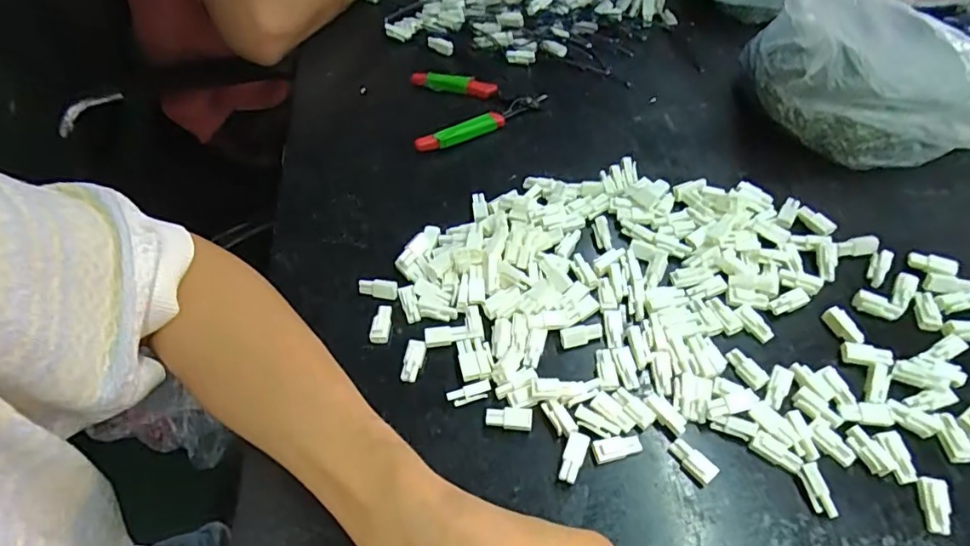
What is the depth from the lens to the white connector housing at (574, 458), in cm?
29.1
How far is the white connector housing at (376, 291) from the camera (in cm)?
36.5
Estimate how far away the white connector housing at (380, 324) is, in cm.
34.9
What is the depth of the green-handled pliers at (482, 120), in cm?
46.6
